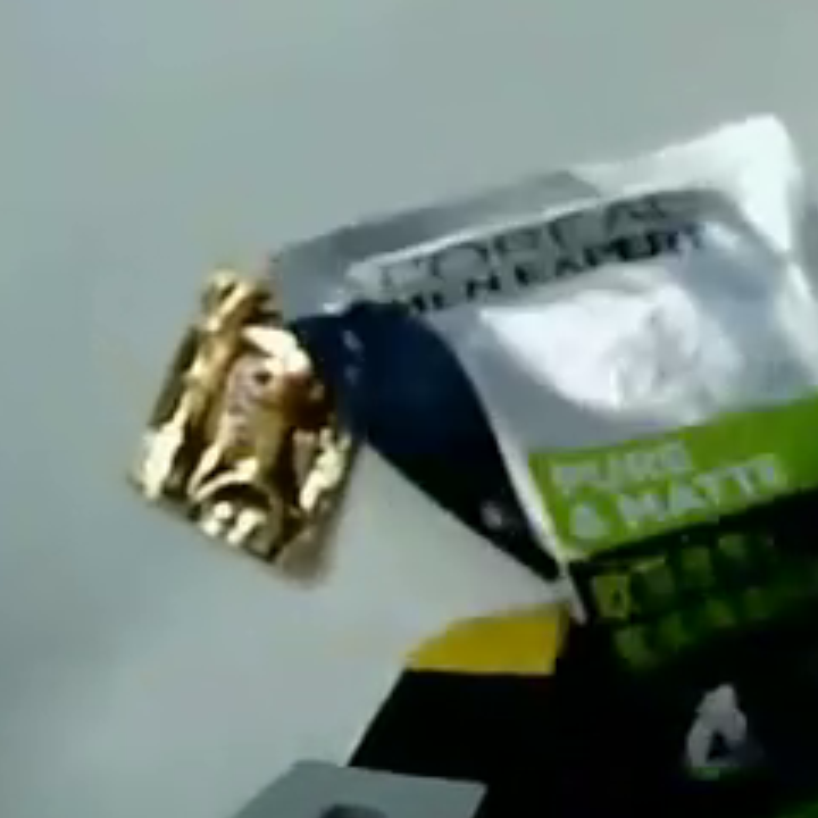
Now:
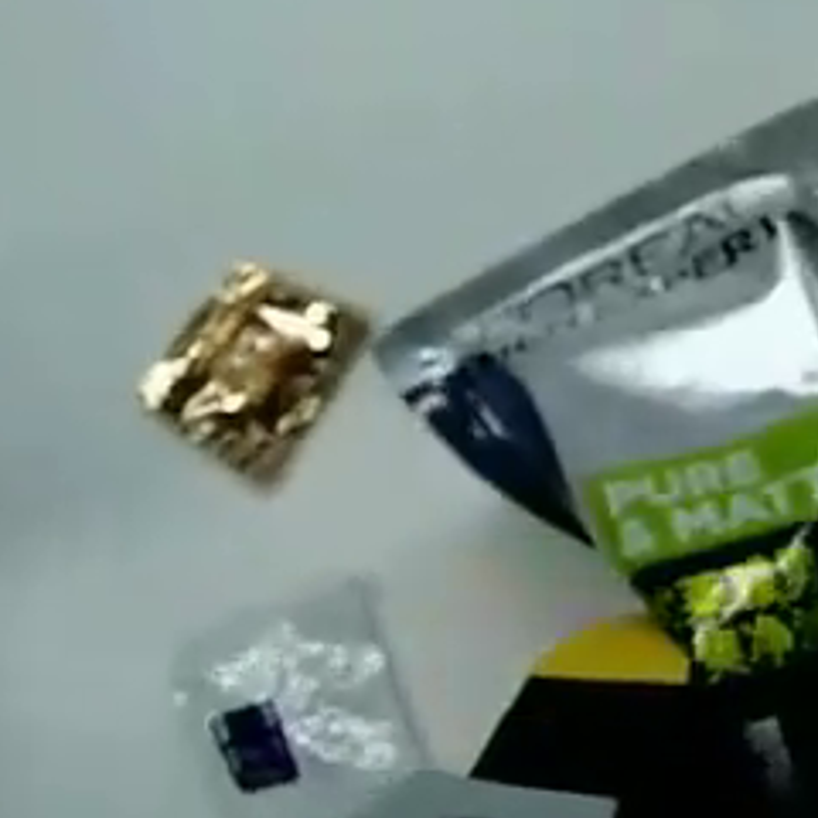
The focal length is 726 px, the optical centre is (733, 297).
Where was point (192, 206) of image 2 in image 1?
[154, 213]
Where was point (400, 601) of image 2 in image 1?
hidden
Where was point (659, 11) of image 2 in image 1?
out of view
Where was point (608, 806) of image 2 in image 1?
on the gripper
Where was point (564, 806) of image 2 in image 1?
on the gripper
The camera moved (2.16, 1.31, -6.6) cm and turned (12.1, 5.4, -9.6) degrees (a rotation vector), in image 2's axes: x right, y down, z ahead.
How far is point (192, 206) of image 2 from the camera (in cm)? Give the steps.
In image 1: (154, 213)
Lens distortion: too large to triangulate
Estimated depth ≈ 21.9 cm
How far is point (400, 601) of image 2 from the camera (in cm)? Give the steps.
In image 1: hidden, so can't triangulate
Estimated depth ≈ 15.8 cm
